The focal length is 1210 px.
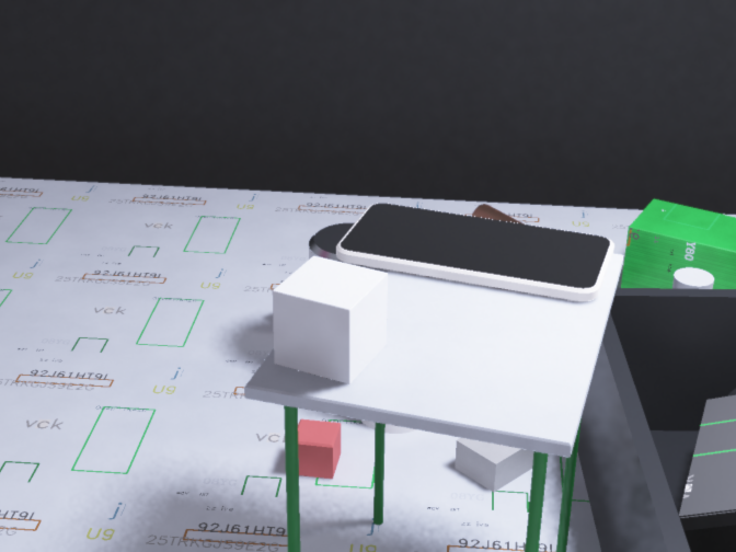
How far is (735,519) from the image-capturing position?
0.728 metres

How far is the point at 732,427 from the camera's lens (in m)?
0.815

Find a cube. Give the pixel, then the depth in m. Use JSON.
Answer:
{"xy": [330, 319], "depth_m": 0.567}

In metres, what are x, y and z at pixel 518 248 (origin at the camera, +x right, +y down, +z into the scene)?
(0.086, -0.016, 0.692)

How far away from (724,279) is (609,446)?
32.7 centimetres

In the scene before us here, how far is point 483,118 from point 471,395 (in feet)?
2.674

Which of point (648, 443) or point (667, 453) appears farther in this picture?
point (667, 453)

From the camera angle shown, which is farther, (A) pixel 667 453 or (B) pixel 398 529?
(A) pixel 667 453

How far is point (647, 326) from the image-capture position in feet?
2.870

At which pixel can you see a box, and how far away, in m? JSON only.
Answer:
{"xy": [704, 248], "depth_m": 1.043}

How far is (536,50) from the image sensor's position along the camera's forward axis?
1.306m

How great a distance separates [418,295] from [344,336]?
0.100m

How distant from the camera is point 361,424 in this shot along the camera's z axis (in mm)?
927

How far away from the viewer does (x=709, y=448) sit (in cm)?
80.2

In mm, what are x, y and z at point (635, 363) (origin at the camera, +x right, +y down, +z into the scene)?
(198, 64, 889)

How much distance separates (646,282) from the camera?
1085mm

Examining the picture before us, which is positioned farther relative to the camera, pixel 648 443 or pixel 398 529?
pixel 398 529

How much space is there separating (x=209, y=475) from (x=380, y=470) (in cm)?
14.0

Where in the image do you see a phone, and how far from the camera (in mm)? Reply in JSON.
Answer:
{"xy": [479, 251], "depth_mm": 687}

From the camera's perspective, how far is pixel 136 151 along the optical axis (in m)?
1.407
